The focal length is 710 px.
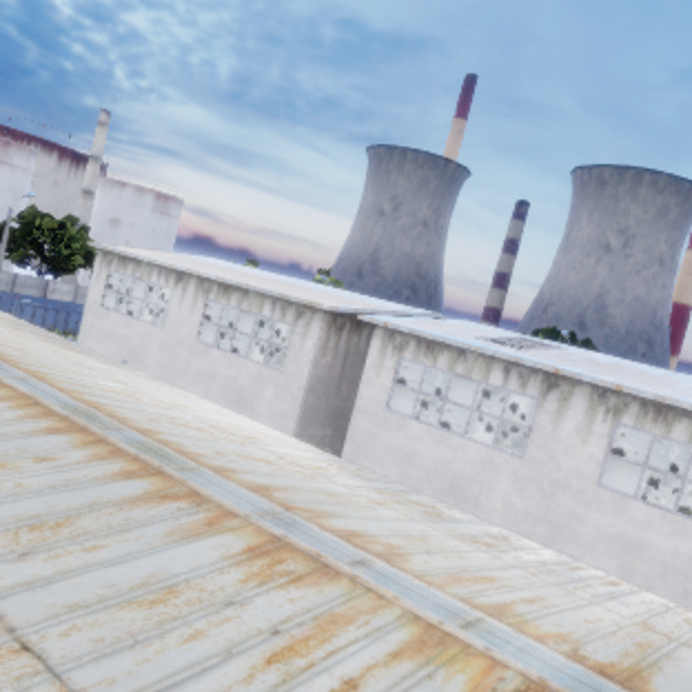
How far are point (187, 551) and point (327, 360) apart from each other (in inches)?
892

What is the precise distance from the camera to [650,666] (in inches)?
293

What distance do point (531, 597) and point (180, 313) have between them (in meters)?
27.6

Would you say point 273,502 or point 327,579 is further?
point 273,502

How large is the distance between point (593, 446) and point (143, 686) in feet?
63.4

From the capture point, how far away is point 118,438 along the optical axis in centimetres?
1012

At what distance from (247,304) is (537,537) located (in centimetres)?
1575

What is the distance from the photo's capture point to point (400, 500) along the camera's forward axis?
12.9 m

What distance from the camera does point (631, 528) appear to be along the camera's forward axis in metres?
21.2

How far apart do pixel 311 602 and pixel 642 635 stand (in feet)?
15.0

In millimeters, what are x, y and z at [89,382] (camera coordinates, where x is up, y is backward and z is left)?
(-788, -14498, 5325)

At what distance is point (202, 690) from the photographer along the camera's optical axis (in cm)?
514

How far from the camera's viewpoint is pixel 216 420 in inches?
604

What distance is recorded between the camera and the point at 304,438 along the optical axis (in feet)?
97.9

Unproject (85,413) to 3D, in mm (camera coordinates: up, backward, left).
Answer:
(-1088, -11008, 4118)

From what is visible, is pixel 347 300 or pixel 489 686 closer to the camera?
pixel 489 686

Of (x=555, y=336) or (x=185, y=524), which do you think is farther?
(x=555, y=336)

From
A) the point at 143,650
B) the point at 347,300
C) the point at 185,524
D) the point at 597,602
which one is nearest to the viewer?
the point at 143,650

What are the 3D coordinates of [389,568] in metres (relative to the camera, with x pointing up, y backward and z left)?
(-2.47, -7.78, -0.46)

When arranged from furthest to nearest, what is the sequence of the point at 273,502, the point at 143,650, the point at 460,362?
the point at 460,362, the point at 273,502, the point at 143,650

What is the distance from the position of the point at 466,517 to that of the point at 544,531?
408 inches

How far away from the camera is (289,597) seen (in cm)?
666

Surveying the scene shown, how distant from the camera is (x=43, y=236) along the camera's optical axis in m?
64.7
